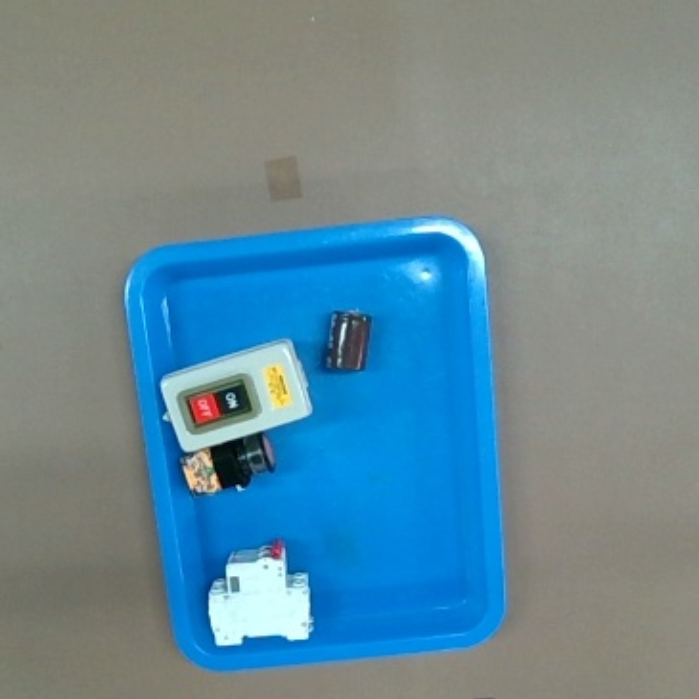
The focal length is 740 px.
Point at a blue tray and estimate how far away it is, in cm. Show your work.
Pixel: (383, 491)
Endpoints: (299, 232), (344, 657)
Span in pixels = √((344 − 299)² + (657 − 232)²) = 427 px
Physical span ≈ 32.7 cm
Distance = focal length × physical span / span in pixels = 740 × 32.7 / 427 = 56.7 cm
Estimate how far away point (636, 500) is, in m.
0.597
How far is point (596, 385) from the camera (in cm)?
57.9
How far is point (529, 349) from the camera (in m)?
0.575
